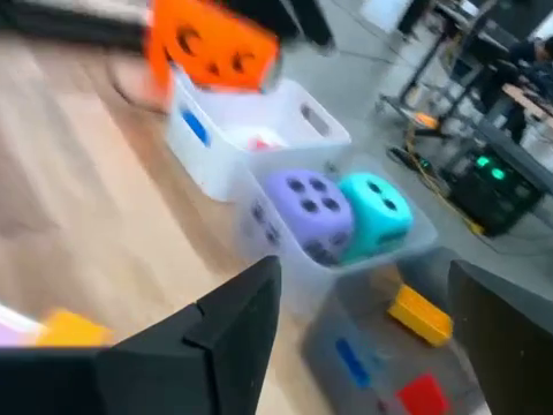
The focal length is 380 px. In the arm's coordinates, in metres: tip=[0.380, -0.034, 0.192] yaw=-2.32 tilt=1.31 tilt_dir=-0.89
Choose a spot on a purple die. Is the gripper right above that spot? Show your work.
Purple die: at (305, 196)
Spot straight below the gripper: below the picture
Error right in the picture: about 0.022 m
Error up in the picture: about 0.204 m
Picture right, in the arm's axes = (cos(yaw), sin(yaw)) = (cos(-2.32), sin(-2.32)) = (-0.681, -0.732)
Picture up, in the arm's axes = (-sin(yaw), cos(yaw)) = (0.732, -0.681)
Move = error right * picture right + error up * picture up = 0.022 * (-0.681, -0.732) + 0.204 * (0.732, -0.681) = (0.134, -0.155) m
Target = tip + move = (0.380, -0.034) + (0.134, -0.155) = (0.514, -0.189) m
Length of the move = sqrt(0.134^2 + (-0.155)^2) = 0.205 m
Lined up (within 0.02 m)? 0.205 >= 0.02, so no
